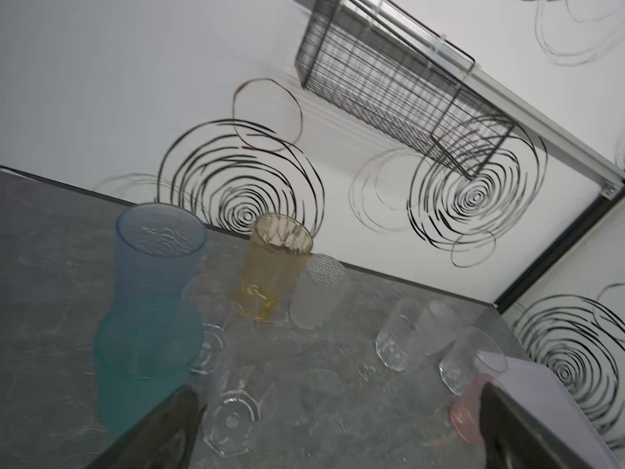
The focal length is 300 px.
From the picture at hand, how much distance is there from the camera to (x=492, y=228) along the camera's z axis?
71.0 cm

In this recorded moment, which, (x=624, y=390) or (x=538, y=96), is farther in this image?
(x=624, y=390)

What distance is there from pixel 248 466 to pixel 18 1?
0.61 meters

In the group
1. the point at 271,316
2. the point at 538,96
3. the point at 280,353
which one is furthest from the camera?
the point at 538,96

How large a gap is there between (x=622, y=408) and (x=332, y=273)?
67.3 cm

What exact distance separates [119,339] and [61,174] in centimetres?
40.9

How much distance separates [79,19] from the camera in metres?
0.44

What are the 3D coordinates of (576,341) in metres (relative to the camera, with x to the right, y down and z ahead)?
(0.636, 0.239, 0.670)

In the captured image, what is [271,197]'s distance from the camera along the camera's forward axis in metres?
0.61

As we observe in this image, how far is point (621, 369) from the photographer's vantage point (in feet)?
1.92

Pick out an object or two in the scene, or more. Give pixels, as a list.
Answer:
- clear tumbler [231, 414]

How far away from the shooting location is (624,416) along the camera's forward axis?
22.22 inches

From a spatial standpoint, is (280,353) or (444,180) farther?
(444,180)

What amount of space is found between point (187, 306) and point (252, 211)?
0.34 meters

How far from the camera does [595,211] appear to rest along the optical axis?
0.68 metres

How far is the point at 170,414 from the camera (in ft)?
0.28

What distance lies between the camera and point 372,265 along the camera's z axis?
730mm

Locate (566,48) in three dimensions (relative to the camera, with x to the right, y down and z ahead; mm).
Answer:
(445, -305, 479)
